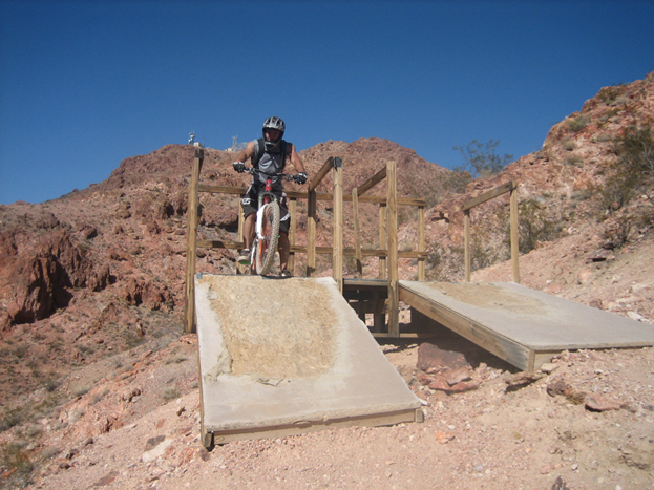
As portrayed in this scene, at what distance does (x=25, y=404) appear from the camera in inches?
370

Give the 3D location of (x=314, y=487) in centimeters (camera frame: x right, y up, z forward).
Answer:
(-7, -135, 256)

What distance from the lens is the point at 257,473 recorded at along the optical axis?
2629mm

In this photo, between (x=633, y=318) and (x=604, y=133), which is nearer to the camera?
(x=633, y=318)

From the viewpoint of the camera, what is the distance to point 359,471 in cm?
270

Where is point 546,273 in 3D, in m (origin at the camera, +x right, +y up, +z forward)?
(4.49, -0.58, 9.45)

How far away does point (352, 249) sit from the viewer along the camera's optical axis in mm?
6184

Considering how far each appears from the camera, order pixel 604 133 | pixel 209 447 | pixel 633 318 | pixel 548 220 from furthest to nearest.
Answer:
1. pixel 604 133
2. pixel 548 220
3. pixel 633 318
4. pixel 209 447

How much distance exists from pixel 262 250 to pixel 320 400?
7.37ft

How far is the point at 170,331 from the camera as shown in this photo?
1741 centimetres

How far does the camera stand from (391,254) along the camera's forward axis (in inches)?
219

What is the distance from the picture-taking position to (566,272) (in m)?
8.91

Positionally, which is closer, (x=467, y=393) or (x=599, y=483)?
(x=599, y=483)

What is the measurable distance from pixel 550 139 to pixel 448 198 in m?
5.30

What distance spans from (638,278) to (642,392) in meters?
4.45

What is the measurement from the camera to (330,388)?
10.7 feet

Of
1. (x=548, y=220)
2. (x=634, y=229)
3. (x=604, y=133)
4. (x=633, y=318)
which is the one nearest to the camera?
(x=633, y=318)

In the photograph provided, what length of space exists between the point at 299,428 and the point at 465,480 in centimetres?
103

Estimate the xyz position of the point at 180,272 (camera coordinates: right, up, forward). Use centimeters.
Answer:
(-728, -135, 2288)

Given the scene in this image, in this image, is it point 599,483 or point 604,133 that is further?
point 604,133

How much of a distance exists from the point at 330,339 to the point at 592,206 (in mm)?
13729

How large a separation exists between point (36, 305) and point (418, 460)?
1866cm

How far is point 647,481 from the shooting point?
2270 millimetres
